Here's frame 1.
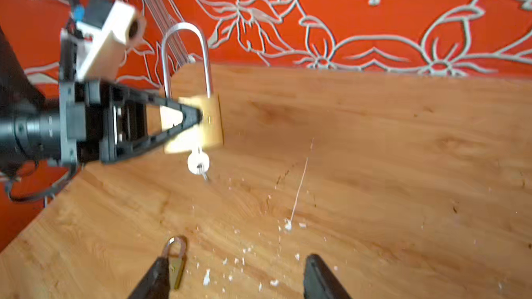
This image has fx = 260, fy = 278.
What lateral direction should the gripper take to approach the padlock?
left
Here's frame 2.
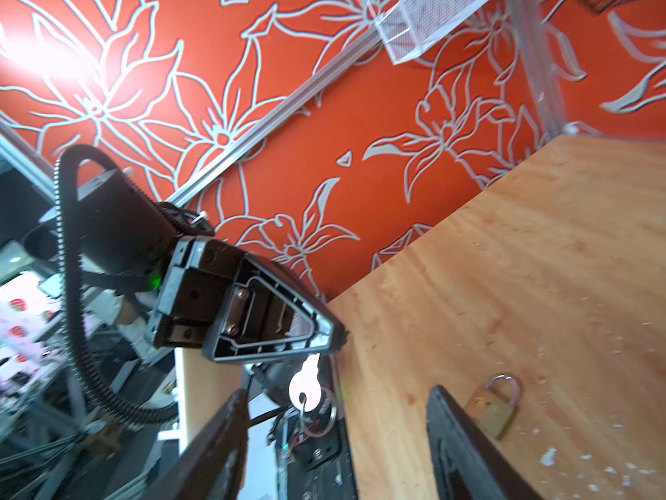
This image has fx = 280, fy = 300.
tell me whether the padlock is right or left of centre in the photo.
right
